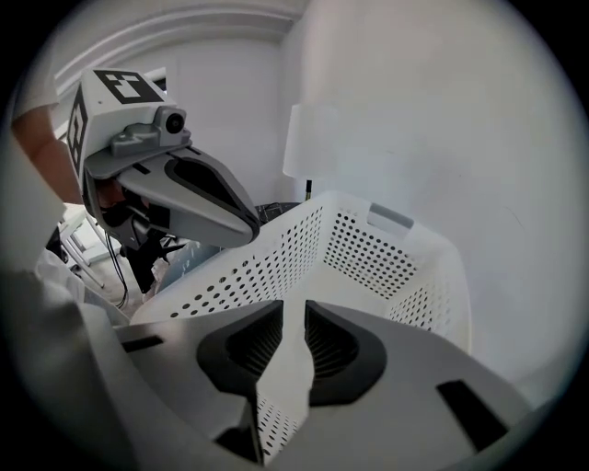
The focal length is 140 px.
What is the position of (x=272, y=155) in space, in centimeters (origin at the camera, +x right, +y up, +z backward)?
(-25.8, 92.1, -148.2)

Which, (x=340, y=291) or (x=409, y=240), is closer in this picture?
(x=409, y=240)

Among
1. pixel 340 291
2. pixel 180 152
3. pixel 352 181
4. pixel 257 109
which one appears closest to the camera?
pixel 180 152

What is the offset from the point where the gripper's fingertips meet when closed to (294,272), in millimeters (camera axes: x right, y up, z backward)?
(5, -27, -176)

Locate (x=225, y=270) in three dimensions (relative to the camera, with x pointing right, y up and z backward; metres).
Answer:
(-0.077, -0.041, -0.143)

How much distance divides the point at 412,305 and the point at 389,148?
50.2 cm

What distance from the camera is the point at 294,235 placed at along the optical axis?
22.9 cm

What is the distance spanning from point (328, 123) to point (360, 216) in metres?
0.223

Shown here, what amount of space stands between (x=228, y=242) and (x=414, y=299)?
1.035 feet

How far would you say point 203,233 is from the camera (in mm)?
86

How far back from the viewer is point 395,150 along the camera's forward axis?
383mm

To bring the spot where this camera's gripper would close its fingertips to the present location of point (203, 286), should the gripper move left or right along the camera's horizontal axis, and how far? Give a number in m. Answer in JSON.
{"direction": "left", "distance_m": 0.087}

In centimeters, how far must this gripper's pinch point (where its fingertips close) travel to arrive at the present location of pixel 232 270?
7.8

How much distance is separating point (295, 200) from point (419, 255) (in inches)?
48.62

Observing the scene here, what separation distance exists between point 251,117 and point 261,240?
1583 millimetres

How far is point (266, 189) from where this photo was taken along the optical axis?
1740mm

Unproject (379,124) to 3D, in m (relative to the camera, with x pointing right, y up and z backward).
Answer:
(0.318, 0.413, -0.396)

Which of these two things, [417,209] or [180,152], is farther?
[417,209]

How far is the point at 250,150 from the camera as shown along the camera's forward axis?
4.431 ft

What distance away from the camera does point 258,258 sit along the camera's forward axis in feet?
0.582

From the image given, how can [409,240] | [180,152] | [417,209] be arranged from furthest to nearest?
[417,209]
[409,240]
[180,152]

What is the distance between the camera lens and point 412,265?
8.46 inches

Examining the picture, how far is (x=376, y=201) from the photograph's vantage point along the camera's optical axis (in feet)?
1.683

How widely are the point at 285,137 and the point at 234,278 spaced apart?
1413 mm

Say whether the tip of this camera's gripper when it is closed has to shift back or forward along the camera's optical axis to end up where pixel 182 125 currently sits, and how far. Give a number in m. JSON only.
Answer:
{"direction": "back", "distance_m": 0.024}

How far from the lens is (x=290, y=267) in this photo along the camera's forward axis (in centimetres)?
25.7
